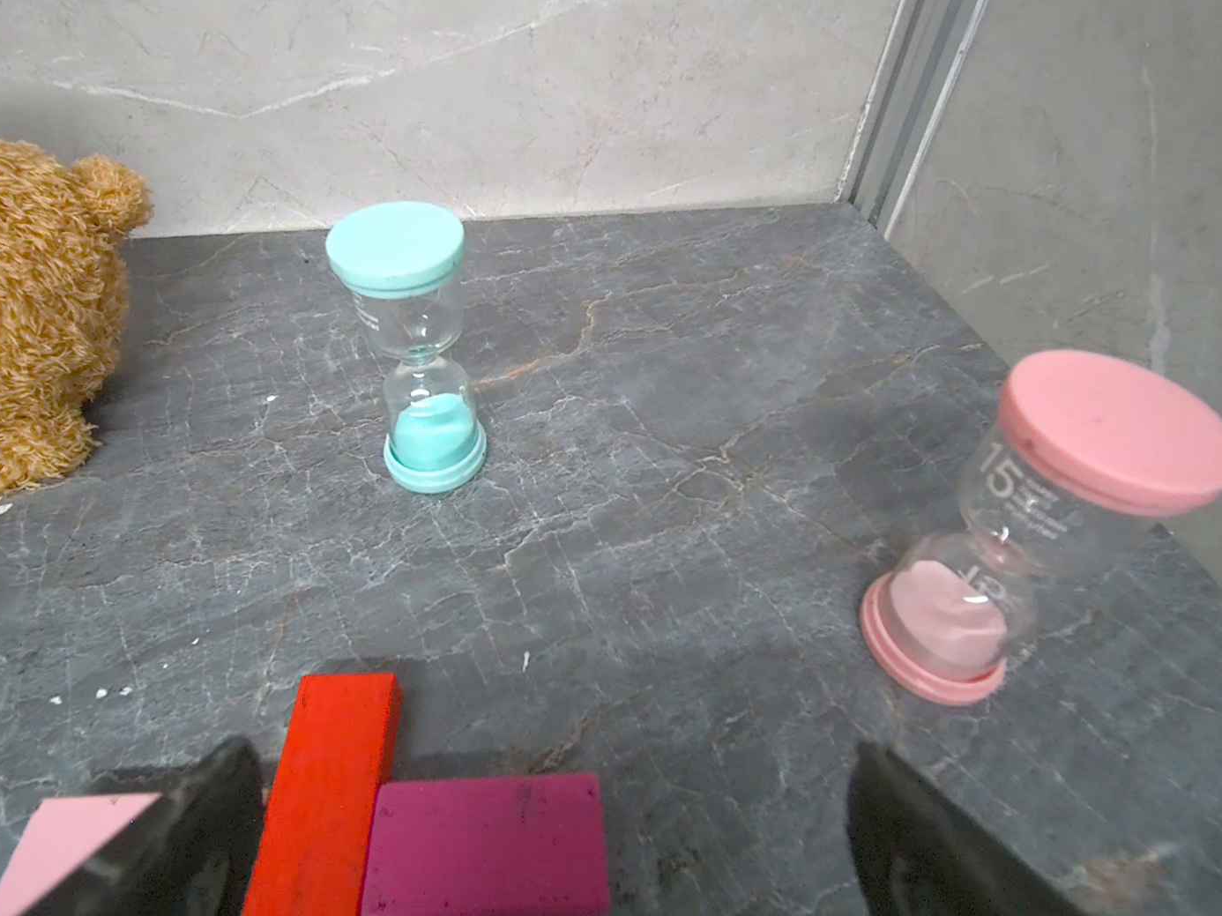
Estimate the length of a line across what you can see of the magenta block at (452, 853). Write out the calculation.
True size: about 6.0 cm
Endpoints: (368, 857), (606, 846)
Size in the image = sqrt((606 - 368)^2 + (857 - 846)^2) = 238 px
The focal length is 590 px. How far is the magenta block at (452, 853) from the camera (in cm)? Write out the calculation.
Distance from the camera = focal length * true size / size in the image = 590 * 6.0 / 238 = 14.9 cm
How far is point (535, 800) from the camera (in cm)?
15.7
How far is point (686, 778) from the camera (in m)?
0.175
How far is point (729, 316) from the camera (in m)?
0.329
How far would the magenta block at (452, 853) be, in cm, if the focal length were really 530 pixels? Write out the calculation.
Distance from the camera = focal length * true size / size in the image = 530 * 6.0 / 238 = 13.4 cm
